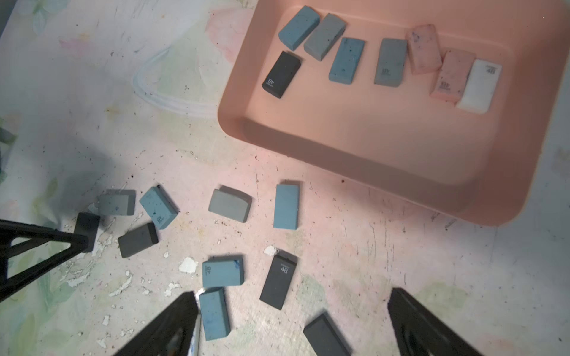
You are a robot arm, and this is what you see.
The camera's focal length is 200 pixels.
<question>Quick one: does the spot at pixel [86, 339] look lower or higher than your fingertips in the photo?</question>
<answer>Lower</answer>
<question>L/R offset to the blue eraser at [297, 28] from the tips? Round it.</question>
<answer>Right 1 centimetre</answer>
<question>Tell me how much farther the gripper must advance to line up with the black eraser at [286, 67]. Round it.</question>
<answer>20 centimetres</answer>
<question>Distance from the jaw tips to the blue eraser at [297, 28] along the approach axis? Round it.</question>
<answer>22 centimetres</answer>
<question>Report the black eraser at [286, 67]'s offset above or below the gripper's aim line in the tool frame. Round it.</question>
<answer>Up 10 centimetres</answer>
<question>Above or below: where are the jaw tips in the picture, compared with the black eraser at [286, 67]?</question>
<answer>Below</answer>
